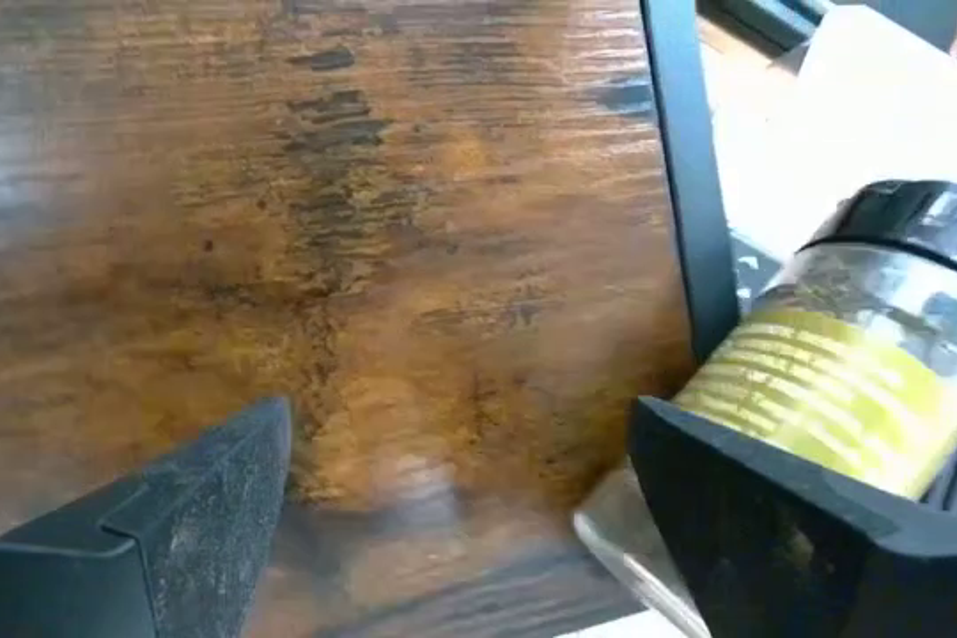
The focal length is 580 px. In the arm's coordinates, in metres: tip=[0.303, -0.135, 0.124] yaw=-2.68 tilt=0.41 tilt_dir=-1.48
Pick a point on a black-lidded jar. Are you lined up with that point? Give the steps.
Black-lidded jar: pixel (846, 369)
Going straight down, the gripper lands at: (431, 400)
Gap right in the picture ≈ 0.088 m
Gap up in the picture ≈ 0.009 m
Picture right, in the arm's axes = (cos(yaw), sin(yaw)) = (cos(-2.68), sin(-2.68)) = (-0.895, -0.445)
Picture up, in the arm's axes = (-sin(yaw), cos(yaw)) = (0.445, -0.895)
Move = gap right · picture right + gap up · picture up = 0.088 · (-0.895, -0.445) + 0.009 · (0.445, -0.895) = (-0.075, -0.047) m
Target = tip + move = (0.303, -0.135) + (-0.075, -0.047) = (0.228, -0.182) m
Distance to move = √((-0.075)² + (-0.047)²) = 0.089 m
Lined up (within 0.02 m)? 0.089 ≥ 0.02, so no
